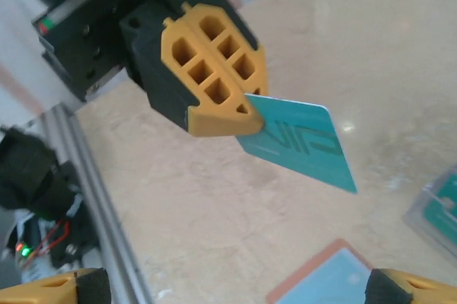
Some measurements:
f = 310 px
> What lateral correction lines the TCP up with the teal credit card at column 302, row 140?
For the teal credit card at column 302, row 140: 30 millimeters right.
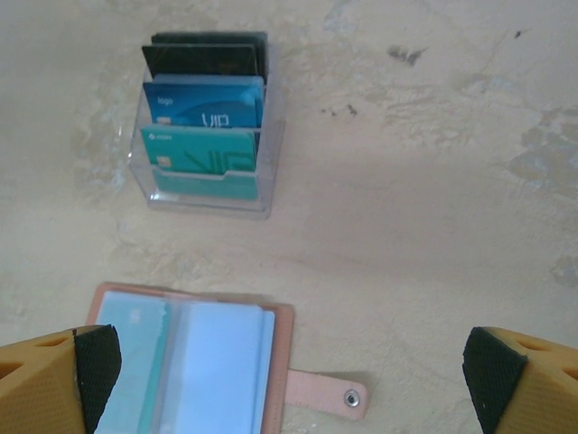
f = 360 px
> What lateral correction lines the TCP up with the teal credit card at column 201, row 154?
For the teal credit card at column 201, row 154: 68 millimeters left.
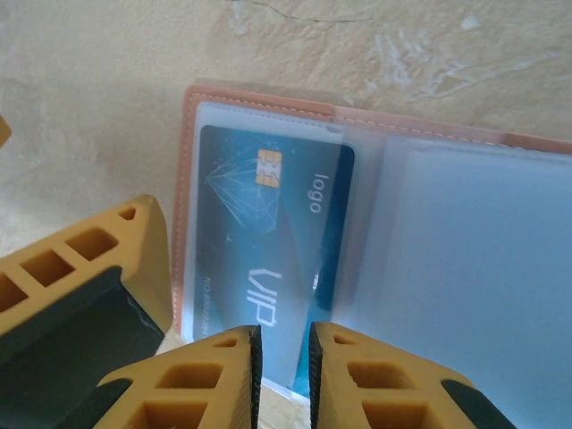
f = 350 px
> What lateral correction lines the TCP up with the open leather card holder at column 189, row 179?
For the open leather card holder at column 189, row 179: 39 millimeters left.
